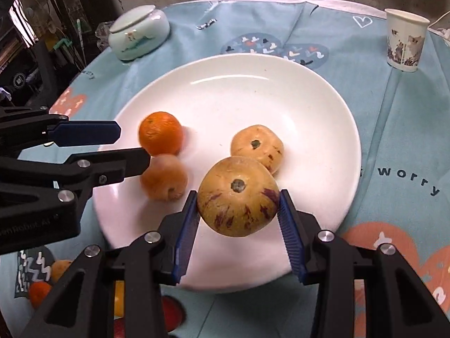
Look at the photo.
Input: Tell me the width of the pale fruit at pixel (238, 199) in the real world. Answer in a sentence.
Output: The real-world width of the pale fruit at pixel (238, 199) is close to 4.3 cm.
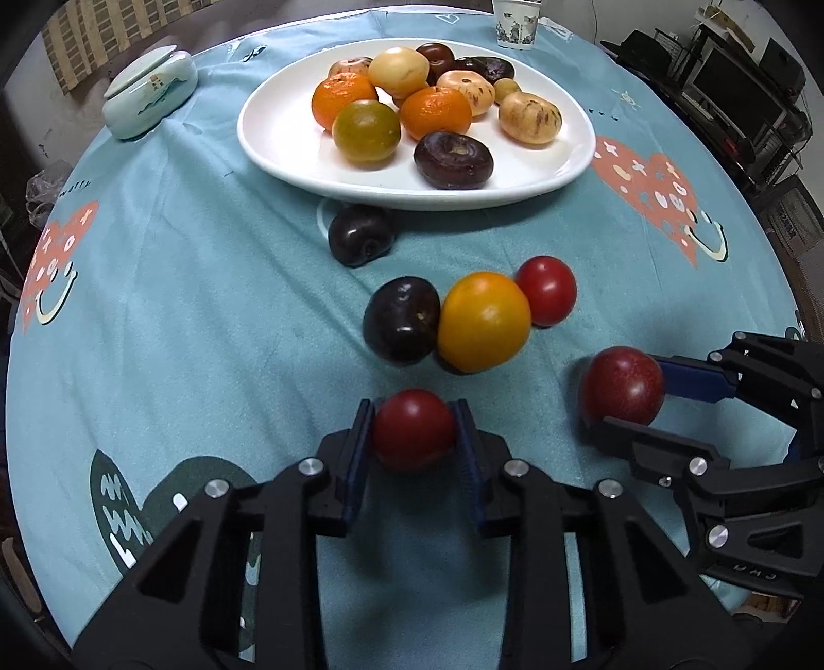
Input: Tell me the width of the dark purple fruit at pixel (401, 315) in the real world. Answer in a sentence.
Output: The real-world width of the dark purple fruit at pixel (401, 315) is close to 3.0 cm.
